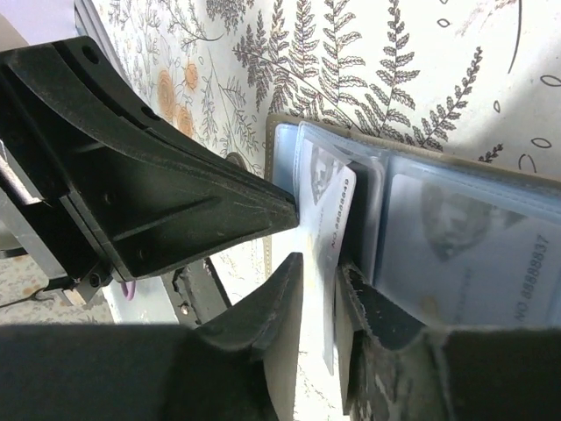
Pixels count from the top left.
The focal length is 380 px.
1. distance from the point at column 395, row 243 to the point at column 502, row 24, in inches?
2.8 inches
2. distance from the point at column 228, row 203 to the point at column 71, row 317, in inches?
85.2 inches
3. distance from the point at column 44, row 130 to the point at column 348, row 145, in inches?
4.4 inches
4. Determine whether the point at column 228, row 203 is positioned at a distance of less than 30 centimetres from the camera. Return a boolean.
true
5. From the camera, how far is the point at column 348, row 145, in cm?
14.1 centimetres
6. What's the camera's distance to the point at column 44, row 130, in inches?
5.8 inches
